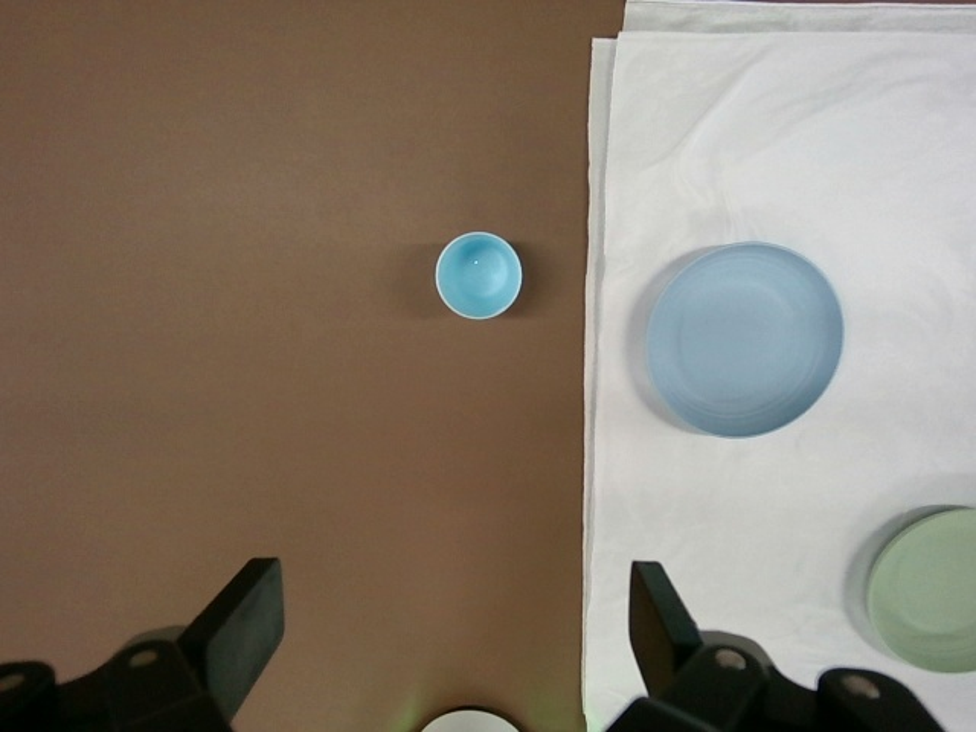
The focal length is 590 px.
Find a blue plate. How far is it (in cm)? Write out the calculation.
Location: (746, 337)
Endpoints: (629, 340), (842, 340)
Span in the image = 842 - 629 = 213 px
Real span ≈ 21.2 cm
Distance = focal length × real span / span in the image = 590 × 21.2 / 213 = 58.7 cm
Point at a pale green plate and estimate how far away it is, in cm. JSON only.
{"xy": [924, 587], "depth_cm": 65.2}
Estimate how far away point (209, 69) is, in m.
0.569
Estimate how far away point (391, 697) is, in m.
0.702
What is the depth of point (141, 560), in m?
0.673
